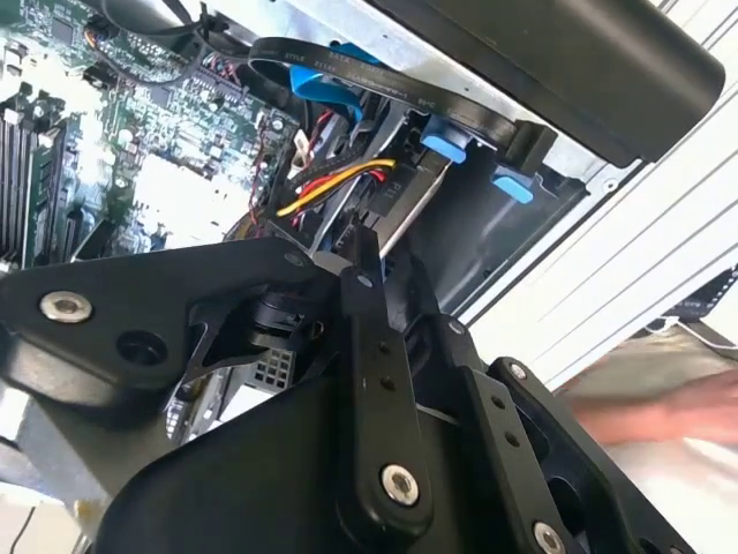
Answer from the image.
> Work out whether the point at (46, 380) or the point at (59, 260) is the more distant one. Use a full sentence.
Of the point at (46, 380) and the point at (59, 260), the one with the larger depth is the point at (59, 260).
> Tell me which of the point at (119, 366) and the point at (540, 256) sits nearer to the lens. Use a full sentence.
Of the point at (119, 366) and the point at (540, 256), the one in front from the camera's view is the point at (119, 366).
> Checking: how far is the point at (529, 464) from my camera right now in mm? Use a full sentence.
Measured from the camera, the point at (529, 464) is 78 mm away.
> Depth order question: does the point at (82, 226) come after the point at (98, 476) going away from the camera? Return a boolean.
true
